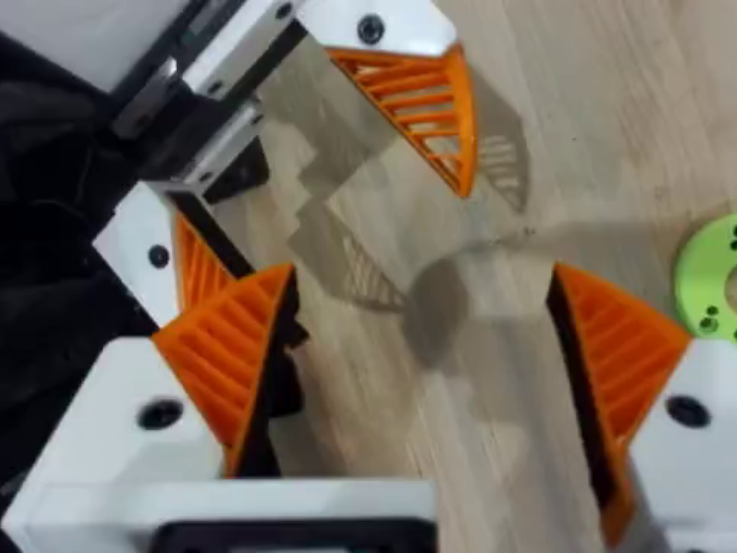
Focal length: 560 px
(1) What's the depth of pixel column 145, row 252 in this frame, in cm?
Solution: 25.1 centimeters
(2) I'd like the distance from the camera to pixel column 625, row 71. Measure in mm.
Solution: 341 millimeters
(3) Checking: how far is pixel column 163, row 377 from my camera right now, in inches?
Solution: 5.4 inches
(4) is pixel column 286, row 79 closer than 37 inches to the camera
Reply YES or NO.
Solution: YES
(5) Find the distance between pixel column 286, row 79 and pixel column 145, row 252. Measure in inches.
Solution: 8.9 inches
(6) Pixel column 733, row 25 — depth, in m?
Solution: 0.318 meters
